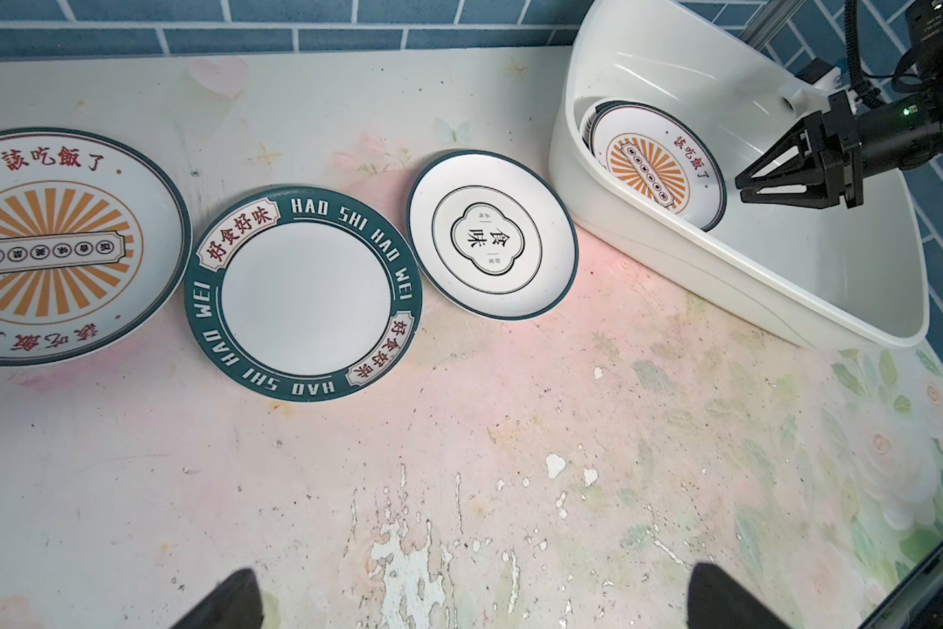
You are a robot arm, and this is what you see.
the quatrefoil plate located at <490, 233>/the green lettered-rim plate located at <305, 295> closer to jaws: the green lettered-rim plate
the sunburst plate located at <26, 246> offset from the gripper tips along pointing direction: 24.1 centimetres
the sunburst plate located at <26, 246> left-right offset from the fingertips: 32.2 centimetres to the left
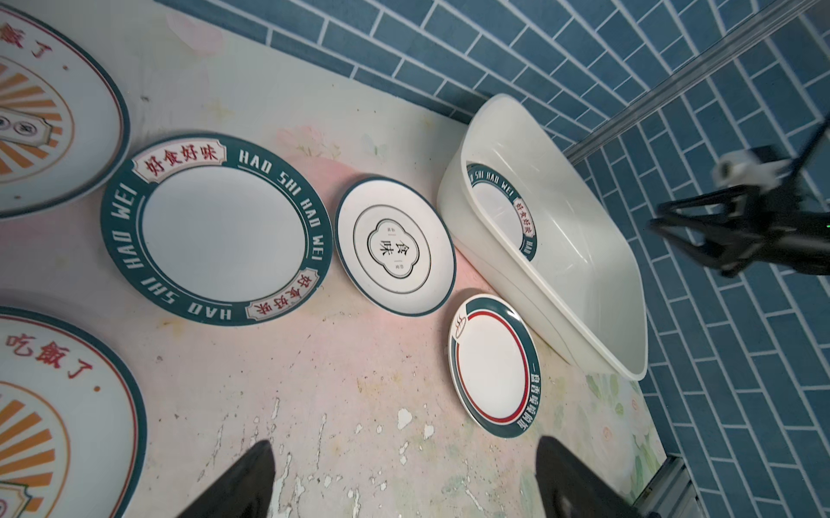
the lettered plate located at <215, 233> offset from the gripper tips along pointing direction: 19.5 centimetres
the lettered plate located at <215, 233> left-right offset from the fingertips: 17.5 centimetres to the left
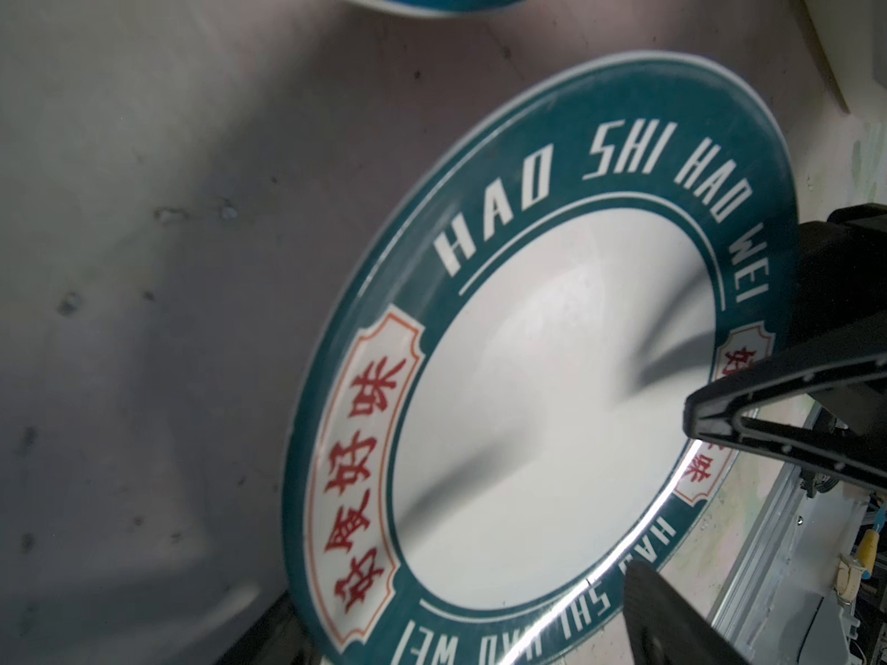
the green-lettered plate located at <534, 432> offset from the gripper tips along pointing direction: 3.0 centimetres
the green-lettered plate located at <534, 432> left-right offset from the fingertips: 1.7 centimetres to the right
